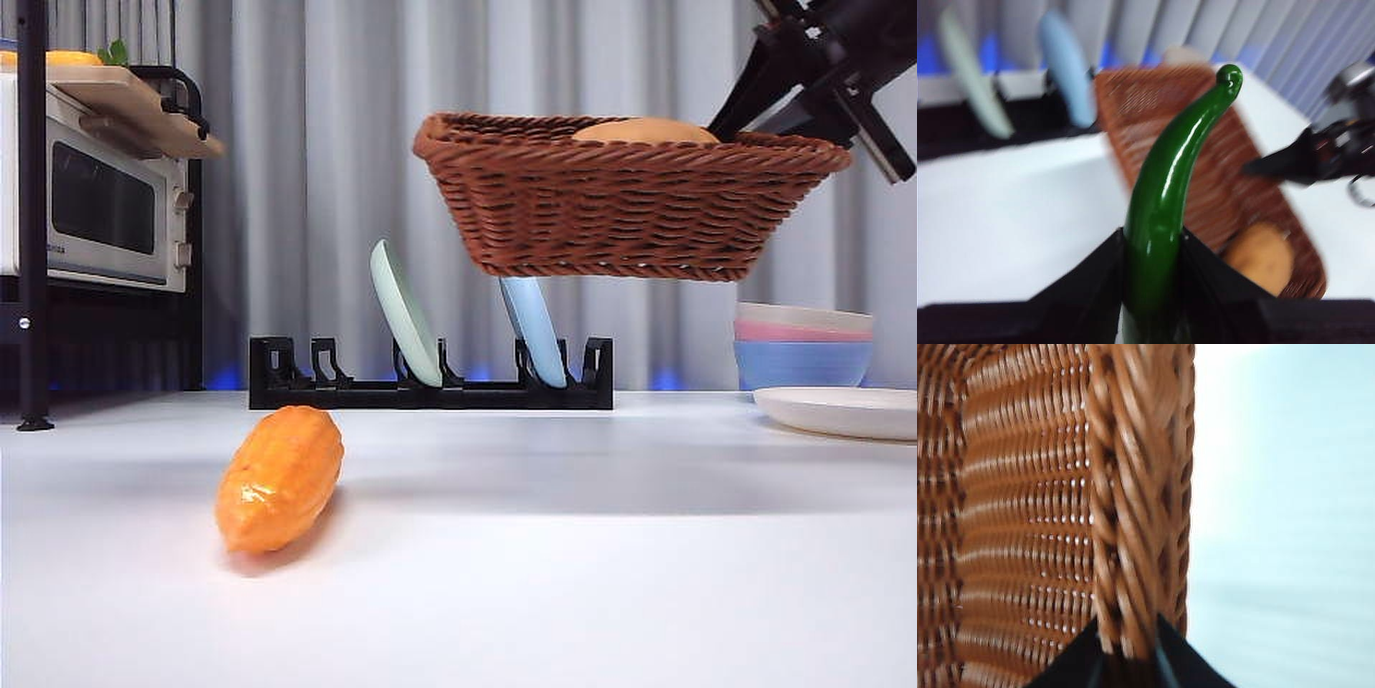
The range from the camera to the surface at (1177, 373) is 0.131 meters.
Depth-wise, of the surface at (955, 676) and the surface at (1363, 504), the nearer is the surface at (955, 676).
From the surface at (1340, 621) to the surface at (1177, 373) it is 0.222 meters.
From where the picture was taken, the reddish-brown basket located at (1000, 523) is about 0.234 meters away.
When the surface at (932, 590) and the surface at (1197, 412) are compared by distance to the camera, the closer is the surface at (932, 590).
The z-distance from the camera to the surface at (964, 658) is 0.245 meters.
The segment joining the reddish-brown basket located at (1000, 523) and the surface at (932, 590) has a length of 0.053 meters.
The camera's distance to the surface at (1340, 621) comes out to 0.297 meters.
